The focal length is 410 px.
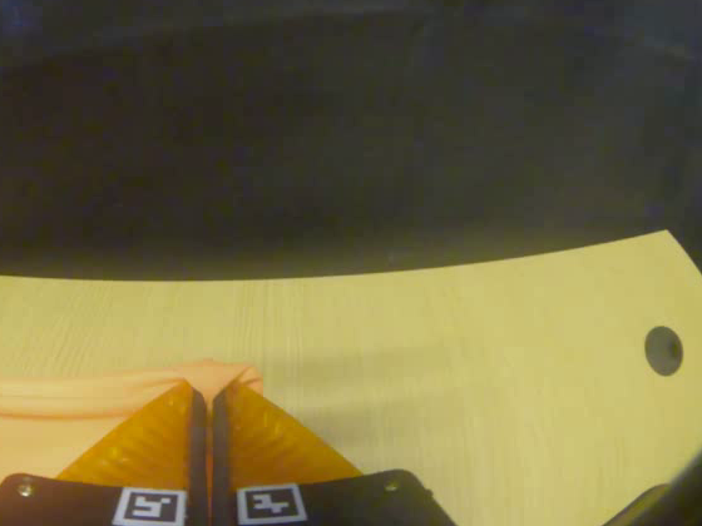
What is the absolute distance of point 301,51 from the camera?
19.3cm

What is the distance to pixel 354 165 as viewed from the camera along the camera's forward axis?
0.818 ft

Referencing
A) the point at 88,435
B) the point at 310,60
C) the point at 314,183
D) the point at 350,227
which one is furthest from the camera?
the point at 350,227

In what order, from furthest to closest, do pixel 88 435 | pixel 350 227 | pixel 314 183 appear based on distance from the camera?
pixel 350 227 > pixel 314 183 > pixel 88 435

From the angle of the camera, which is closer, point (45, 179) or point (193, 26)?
point (193, 26)

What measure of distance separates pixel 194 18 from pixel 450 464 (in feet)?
1.001

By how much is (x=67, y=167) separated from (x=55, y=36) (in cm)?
10.3

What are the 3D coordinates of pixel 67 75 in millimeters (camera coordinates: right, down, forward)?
(-160, -126, 167)

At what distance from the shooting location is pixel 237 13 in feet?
0.557

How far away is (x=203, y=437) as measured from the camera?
0.101 meters

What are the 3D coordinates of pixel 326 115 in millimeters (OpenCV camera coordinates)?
(-10, -97, 223)

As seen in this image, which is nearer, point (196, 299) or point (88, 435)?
point (88, 435)

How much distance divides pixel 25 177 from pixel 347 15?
25.0 cm

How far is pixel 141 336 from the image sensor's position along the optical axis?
9.22 inches

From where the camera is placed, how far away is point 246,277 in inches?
11.71

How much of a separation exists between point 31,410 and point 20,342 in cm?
7.6

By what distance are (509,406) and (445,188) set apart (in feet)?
0.548

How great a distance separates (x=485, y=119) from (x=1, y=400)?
360 mm

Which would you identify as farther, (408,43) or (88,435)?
(408,43)

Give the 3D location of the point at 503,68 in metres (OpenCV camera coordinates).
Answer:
(0.111, -0.130, 0.220)

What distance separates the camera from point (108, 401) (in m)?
0.174

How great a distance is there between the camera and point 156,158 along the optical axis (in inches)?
8.63

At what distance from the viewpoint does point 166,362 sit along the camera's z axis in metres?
0.221
